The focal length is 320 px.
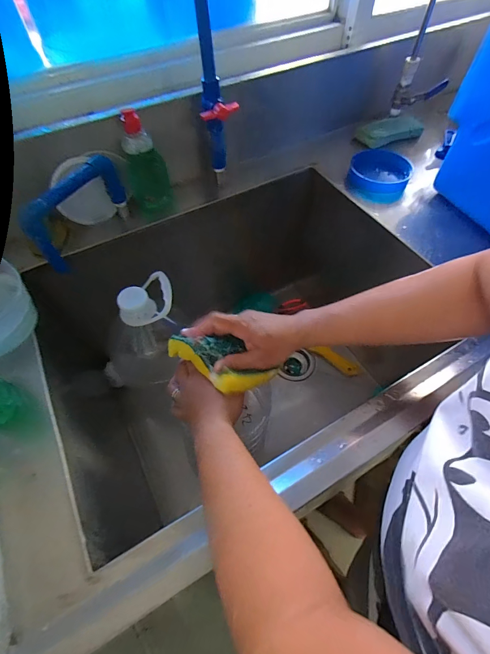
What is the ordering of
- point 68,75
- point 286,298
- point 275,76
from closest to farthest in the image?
point 68,75
point 275,76
point 286,298

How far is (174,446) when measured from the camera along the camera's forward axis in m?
0.77

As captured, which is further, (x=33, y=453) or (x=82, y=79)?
(x=82, y=79)

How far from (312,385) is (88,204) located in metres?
0.63

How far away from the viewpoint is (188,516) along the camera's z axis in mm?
330

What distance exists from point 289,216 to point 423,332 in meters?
0.51

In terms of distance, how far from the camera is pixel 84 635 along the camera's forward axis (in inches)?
10.92

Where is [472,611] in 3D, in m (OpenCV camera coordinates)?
(0.097, 0.121, 0.135)

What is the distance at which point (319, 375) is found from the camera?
0.82 metres

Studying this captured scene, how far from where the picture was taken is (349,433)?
37.4 cm

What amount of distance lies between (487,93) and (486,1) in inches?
22.24

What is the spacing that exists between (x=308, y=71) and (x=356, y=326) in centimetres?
55.7

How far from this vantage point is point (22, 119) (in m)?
0.54

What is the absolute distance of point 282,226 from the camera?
79.6 cm

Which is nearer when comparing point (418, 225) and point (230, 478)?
point (230, 478)

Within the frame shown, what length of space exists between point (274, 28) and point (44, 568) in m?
0.94

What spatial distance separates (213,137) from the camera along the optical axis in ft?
1.88

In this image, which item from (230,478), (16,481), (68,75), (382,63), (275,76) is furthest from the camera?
(382,63)

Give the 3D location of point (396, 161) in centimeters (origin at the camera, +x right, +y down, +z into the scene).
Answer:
(31.9, -34.8, 66.8)

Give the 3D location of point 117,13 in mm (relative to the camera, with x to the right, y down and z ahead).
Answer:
(-296, -728, 738)

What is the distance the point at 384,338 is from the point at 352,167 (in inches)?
17.19

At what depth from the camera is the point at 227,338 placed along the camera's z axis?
0.43 meters
